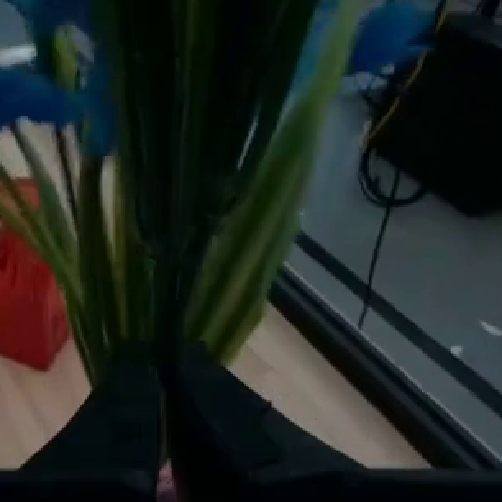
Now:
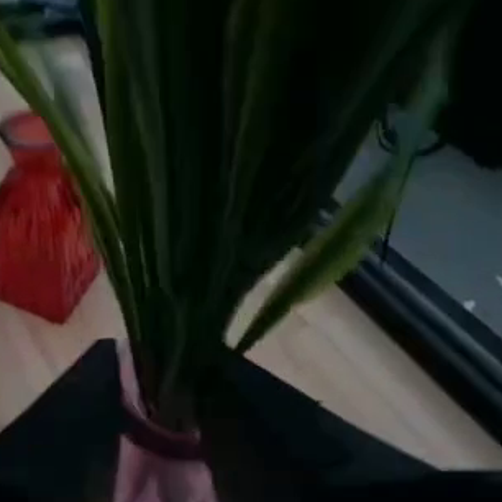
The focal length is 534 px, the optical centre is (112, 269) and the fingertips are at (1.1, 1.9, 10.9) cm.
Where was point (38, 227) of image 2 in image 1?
[23, 279]
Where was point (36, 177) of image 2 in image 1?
[22, 235]
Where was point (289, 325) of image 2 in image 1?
[253, 366]
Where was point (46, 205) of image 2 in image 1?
[30, 259]
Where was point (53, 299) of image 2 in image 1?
[36, 346]
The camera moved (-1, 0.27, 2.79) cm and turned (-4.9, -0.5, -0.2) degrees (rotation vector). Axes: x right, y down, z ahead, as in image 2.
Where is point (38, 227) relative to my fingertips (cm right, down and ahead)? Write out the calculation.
Same point in image 1: (23, 279)
Lens distortion: small, but the shift is too small to rely on once the turn is undone
Depth ~ 27.7 cm
Right of the camera = (x - centre x) * depth / focal length = (38 - 112) * 27.7 / 534 = -3.8 cm
Down from the camera = (y - centre y) * depth / focal length = (227 - 269) * 27.7 / 534 = -2.2 cm
From the fingertips = (right, down, depth) - fingertips = (-3.8, -2.2, 27.7) - (1.1, 1.9, 10.9) = (-4.9, -4.1, 16.8) cm
Between the fingers? no
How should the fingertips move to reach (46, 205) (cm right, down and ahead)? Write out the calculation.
Same point in image 1: (30, 259)
Lens distortion: small
With the camera's turn undone = (30, 259) rotated by (4.9, 0.5, 0.2) degrees = (34, 213)
Parallax in x = 34 - 46 = -12 px
Pixels from centre = 34 - 112 = -78 px
Depth = (focal length * move right - pixels from centre * move ahead) / parallax = (534 * (-1) - (-78) * 2.79) / (-12) = (-534 - (-217.62)) / (-12) = -316.38 / (-12) = 26.4 cm
Right of the camera = (x - centre x) * depth / focal length = (46 - 112) * 26.4 / 534 = -3.3 cm
Down from the camera = (y - centre y) * depth / focal length = (205 - 269) * 26.4 / 534 = -3.2 cm
From the fingertips = (right, down, depth) - fingertips = (-3.3, -3.2, 26.4) - (1.1, 1.9, 10.9) = (-4.4, -5.1, 15.5) cm
Between the fingers? no
